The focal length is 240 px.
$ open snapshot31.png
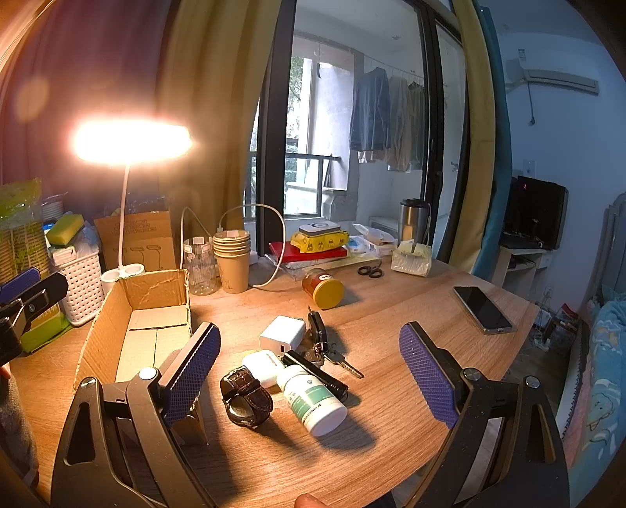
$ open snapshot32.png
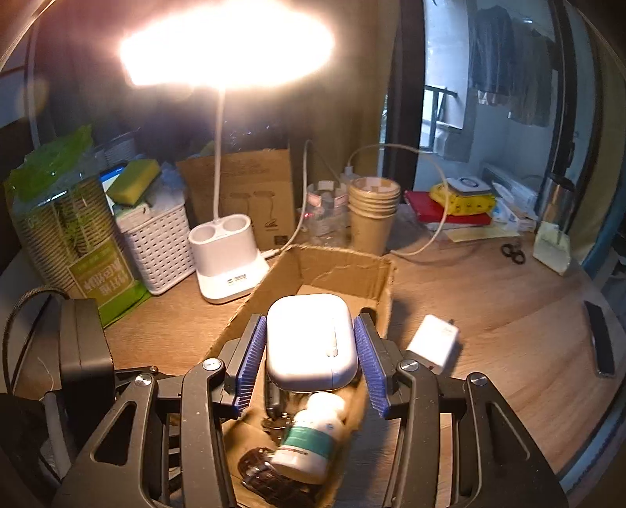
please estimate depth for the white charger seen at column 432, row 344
21.4 centimetres.
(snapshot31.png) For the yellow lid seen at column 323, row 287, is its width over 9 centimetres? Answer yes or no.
No.
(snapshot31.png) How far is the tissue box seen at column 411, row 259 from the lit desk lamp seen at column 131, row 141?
58.1 centimetres.
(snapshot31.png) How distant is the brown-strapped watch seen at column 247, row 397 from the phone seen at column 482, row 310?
42.9 centimetres.
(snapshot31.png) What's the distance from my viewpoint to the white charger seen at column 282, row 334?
30.1 centimetres.
